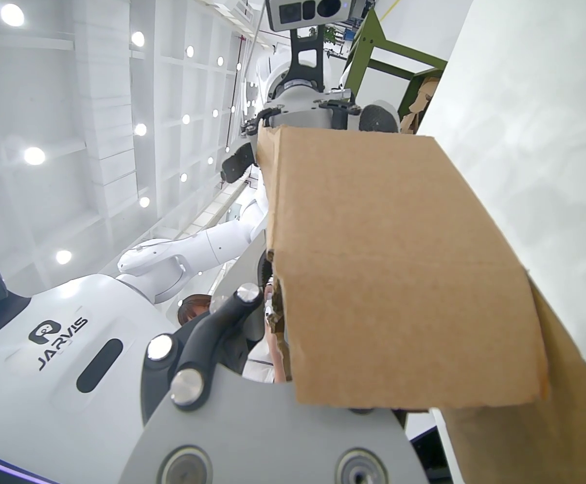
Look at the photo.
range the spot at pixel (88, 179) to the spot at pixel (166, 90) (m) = 2.41
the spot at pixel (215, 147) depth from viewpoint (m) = 6.65
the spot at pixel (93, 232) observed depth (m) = 3.97
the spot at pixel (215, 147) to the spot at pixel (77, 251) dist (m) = 4.39
